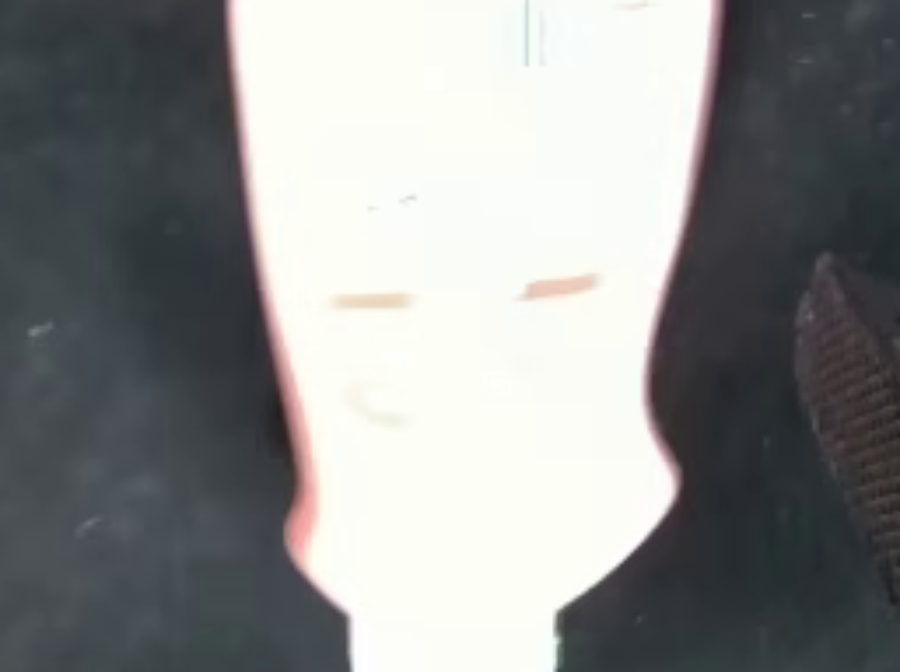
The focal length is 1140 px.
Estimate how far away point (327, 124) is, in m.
0.123
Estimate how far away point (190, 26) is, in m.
0.146
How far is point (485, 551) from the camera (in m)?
0.144
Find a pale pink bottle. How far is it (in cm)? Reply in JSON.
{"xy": [471, 288], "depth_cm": 13.0}
